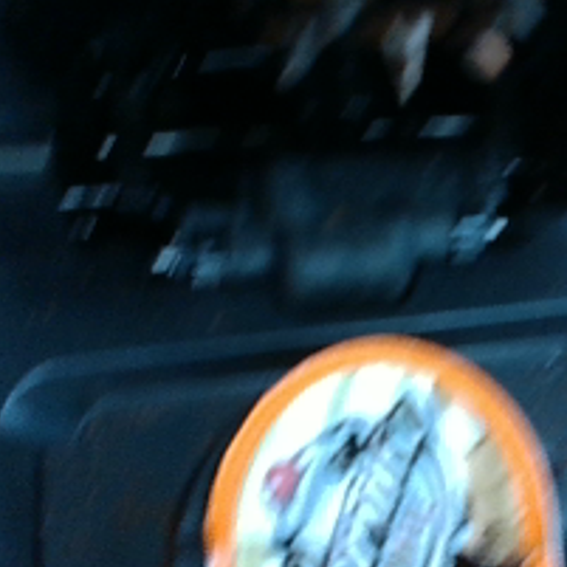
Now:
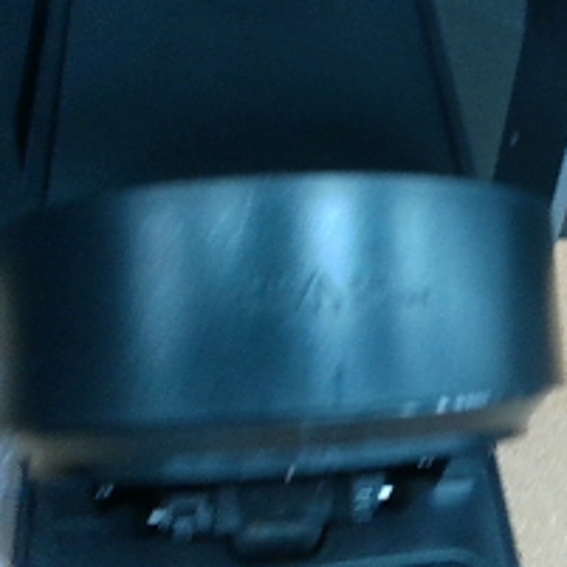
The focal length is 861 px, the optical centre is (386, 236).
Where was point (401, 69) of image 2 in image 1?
out of view
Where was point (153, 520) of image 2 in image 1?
[161, 264]
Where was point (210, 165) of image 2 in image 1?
out of view
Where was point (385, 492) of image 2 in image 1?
[494, 229]
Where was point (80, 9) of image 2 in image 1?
out of view
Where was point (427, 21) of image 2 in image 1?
out of view
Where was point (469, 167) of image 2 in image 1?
out of view
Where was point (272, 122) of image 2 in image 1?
out of view
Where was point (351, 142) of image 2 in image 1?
out of view
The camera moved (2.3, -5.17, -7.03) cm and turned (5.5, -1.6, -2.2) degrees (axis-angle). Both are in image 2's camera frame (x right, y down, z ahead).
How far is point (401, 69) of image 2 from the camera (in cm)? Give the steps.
Match in image 1: out of view, so can't triangulate
Depth by eye ≈ 26.5 cm
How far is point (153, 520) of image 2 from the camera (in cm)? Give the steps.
Match in image 1: (161, 264)
Lens distortion: small
Corrected for the turn = (161, 264) rotated by (-5.5, 1.6, 2.2) degrees = (182, 339)
Parallax in y = 339 − 520 = -181 px
Pixels from centre = 339 − 236 = 103 px
Depth = (focal length × move down − pixels from centre × move ahead) / parallax = (861 × (-5.17) − 103 × (-7.03)) / (-181) = (-4451.37 − (-724.09)) / (-181) = -3727.28 / (-181) = 20.6 cm
